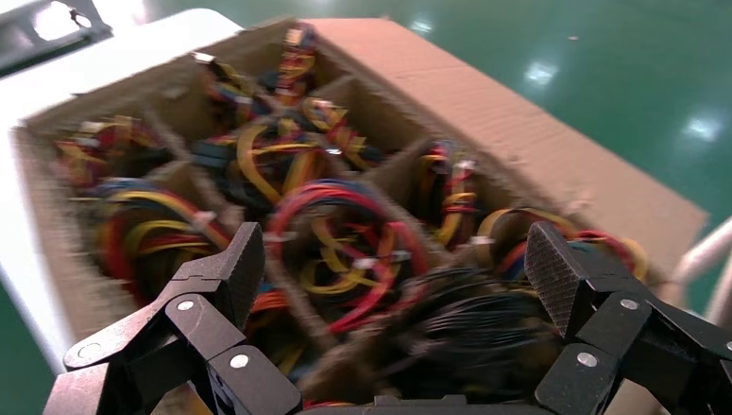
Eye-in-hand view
how far away is the point at (76, 238) from the camera in this shot
Answer in m. Number only.
0.244

What depth would a depth sensor at the camera report for the point at (422, 77)? Answer in m. Number only.
0.370

Estimate the distance between the camera and the point at (373, 105). Answer in m. Number only.
0.354

Determine whether the point at (394, 312) is positioned at a distance of less than 0.11 meters from the camera. Answer yes or no.
No.

